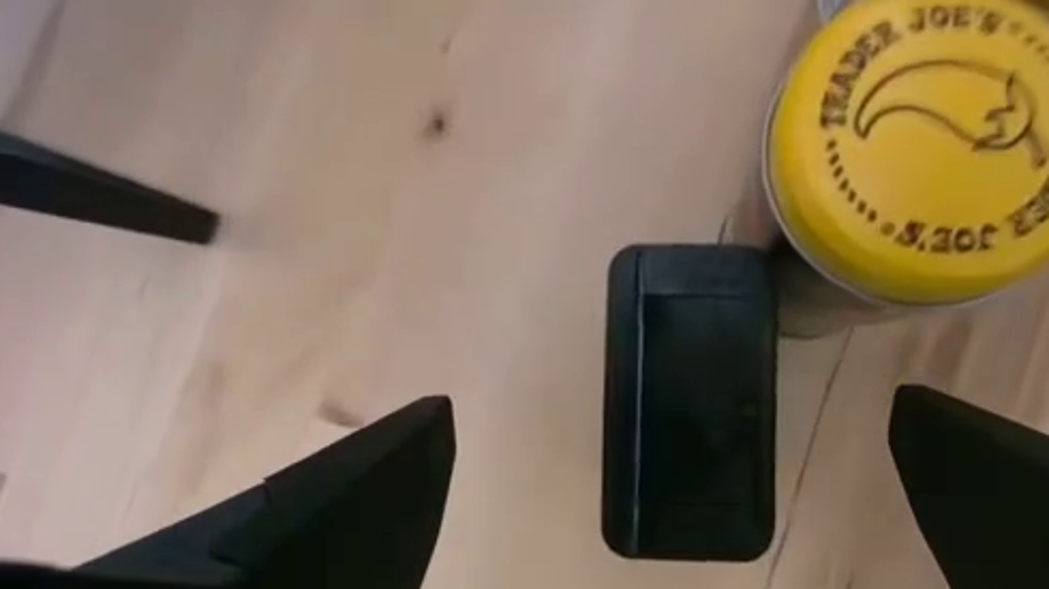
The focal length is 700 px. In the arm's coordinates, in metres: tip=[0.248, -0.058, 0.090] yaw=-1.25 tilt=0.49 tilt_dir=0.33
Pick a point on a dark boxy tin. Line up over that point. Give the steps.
Dark boxy tin: pixel (690, 405)
Spot straight below the gripper: (666, 424)
Error right in the picture ≈ 0.004 m
Error up in the picture ≈ 0.003 m
Picture right, in the arm's axes = (cos(yaw), sin(yaw)) = (cos(-1.25), sin(-1.25)) = (0.315, -0.949)
Picture up, in the arm's axes = (-sin(yaw), cos(yaw)) = (0.949, 0.315)
Move = error right * picture right + error up * picture up = 0.004 * (0.315, -0.949) + 0.003 * (0.949, 0.315) = (0.004, -0.003) m
New position = tip + move = (0.248, -0.058) + (0.004, -0.003) = (0.252, -0.061) m
Length of the move = sqrt(0.004^2 + (-0.003)^2) = 0.005 m
Lined up already (within 0.02 m)? 0.005 < 0.02, so yes
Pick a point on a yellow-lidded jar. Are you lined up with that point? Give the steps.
Yellow-lidded jar: pixel (940, 138)
Spot straight below the gripper: (666, 424)
Error right in the picture ≈ 0.037 m
Error up in the picture ≈ 0.041 m
Picture right, in the arm's axes = (cos(yaw), sin(yaw)) = (cos(-1.25), sin(-1.25)) = (0.315, -0.949)
Picture up, in the arm's axes = (-sin(yaw), cos(yaw)) = (0.949, 0.315)
Move = error right * picture right + error up * picture up = 0.037 * (0.315, -0.949) + 0.041 * (0.949, 0.315) = (0.051, -0.022) m
New position = tip + move = (0.248, -0.058) + (0.051, -0.022) = (0.299, -0.080) m
Length of the move = sqrt(0.051^2 + (-0.022)^2) = 0.056 m
Lined up (within 0.02 m)? 0.056 >= 0.02, so no
